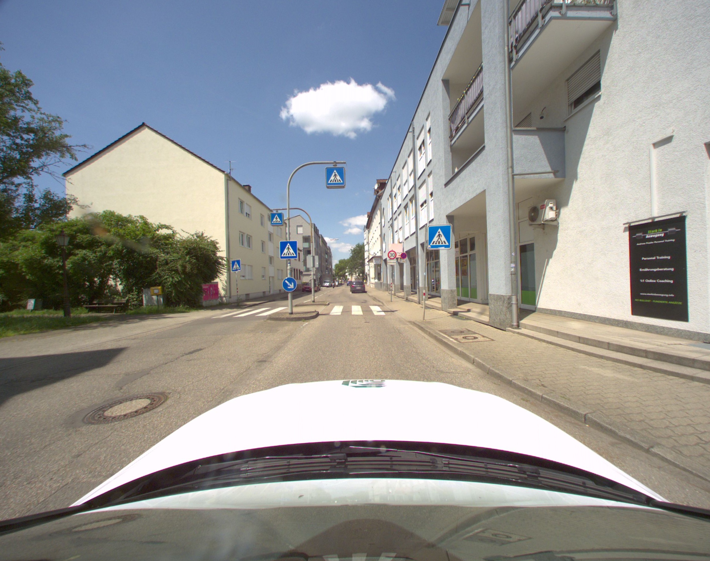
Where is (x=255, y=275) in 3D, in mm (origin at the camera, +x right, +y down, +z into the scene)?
(-10043, -320, 25675)

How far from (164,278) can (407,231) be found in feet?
48.8

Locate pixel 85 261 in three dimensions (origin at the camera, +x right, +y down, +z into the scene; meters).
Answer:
(-15.60, -0.97, 15.08)

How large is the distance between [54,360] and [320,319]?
698 centimetres

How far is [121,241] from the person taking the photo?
14.7 metres

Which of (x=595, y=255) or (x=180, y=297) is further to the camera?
(x=180, y=297)

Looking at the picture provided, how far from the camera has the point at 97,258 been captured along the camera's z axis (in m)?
15.2

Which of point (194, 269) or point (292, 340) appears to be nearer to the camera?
point (292, 340)

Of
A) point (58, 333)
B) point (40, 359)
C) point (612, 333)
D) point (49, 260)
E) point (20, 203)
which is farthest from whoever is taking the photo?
point (49, 260)

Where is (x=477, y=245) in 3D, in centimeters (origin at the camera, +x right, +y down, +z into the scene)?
(510, -145, 1155)

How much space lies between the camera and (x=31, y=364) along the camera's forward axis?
18.3 feet

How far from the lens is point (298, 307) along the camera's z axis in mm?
15686

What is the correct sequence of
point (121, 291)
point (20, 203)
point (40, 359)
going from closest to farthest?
point (40, 359) → point (20, 203) → point (121, 291)

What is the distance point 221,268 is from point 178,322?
24.2ft

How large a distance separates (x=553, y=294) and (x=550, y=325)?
6.22ft

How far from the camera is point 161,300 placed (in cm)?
1582

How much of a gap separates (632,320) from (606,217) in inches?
88.6

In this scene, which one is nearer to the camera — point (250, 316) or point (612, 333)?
point (612, 333)

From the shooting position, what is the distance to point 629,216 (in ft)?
17.9

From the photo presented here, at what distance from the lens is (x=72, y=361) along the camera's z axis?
18.7 feet

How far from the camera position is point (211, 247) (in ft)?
54.3

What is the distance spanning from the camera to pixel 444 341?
6.06 metres

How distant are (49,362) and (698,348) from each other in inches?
474
